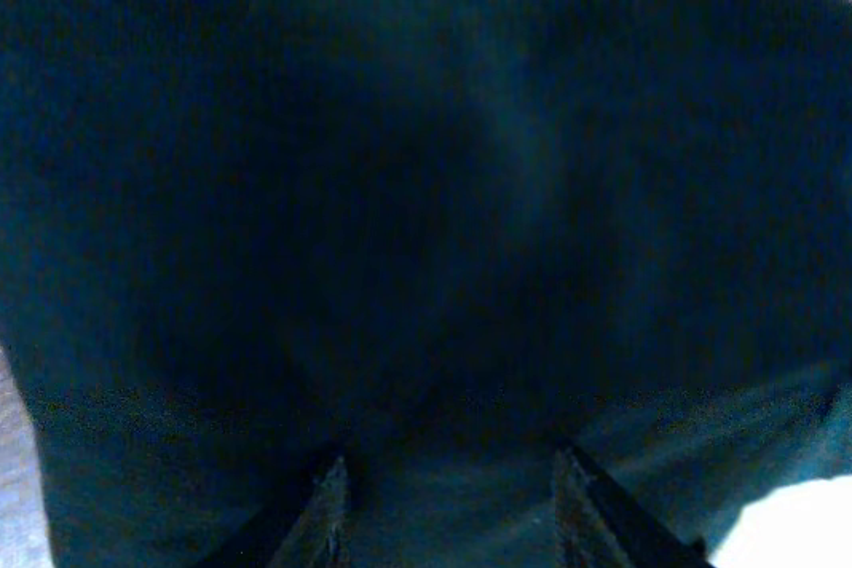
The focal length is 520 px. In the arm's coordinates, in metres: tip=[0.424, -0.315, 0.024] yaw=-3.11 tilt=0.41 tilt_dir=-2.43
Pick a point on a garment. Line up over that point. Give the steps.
Garment: at (423, 233)
Where the gripper would land: (426, 432)
Error right in the picture ~ 0.000 m
Error up in the picture ~ 0.042 m
Picture right, in the arm's axes = (cos(yaw), sin(yaw)) = (cos(-3.11), sin(-3.11)) = (-1.000, -0.032)
Picture up, in the arm's axes = (-sin(yaw), cos(yaw)) = (0.032, -1.000)
Move = error right * picture right + error up * picture up = 0.000 * (-1.000, -0.032) + 0.042 * (0.032, -1.000) = (0.001, -0.042) m
Goal = tip + move = (0.424, -0.315) + (0.001, -0.042) = (0.425, -0.357) m
Distance to move = sqrt(0.001**2 + (-0.042)**2) = 0.042 m
Lined up already (within 0.02 m)? 0.042 >= 0.02, so no
